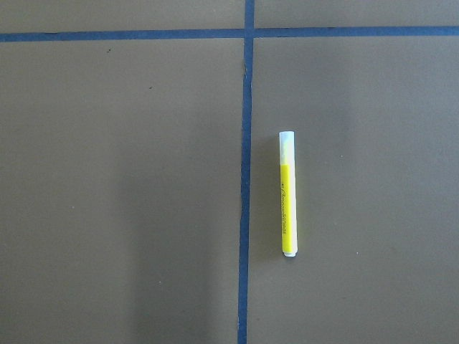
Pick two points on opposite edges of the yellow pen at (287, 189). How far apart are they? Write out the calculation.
Actual size ≈ 13.2 cm
Edges: (286, 131), (290, 256)
Size in pixels = √((290 − 286)² + (256 − 131)²) = 125 px
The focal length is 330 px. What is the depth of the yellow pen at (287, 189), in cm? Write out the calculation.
Depth = focal length × actual size / size in pixels = 330 × 13.2 / 125 = 34.8 cm
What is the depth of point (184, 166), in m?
0.371
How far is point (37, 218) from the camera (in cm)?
38.4
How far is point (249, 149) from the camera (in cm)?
36.6
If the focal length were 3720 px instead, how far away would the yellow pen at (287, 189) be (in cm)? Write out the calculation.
Depth = focal length × actual size / size in pixels = 3720 × 13.2 / 125 = 392.8 cm
